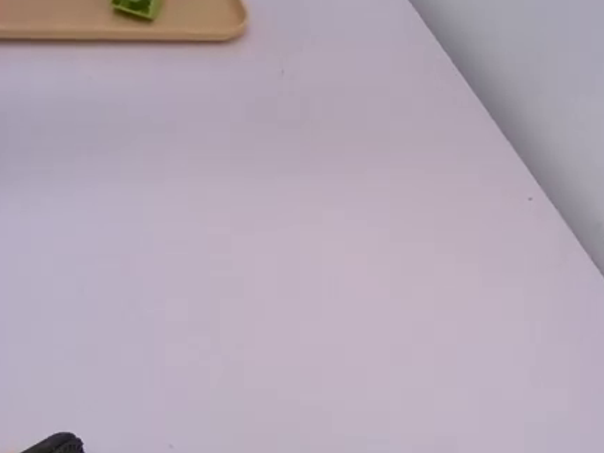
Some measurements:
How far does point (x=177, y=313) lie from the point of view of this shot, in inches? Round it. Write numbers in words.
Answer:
Thirteen inches.
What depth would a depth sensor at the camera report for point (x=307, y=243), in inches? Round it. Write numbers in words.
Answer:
Fifteen inches.
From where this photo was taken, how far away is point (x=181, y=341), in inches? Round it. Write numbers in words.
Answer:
Twelve inches.
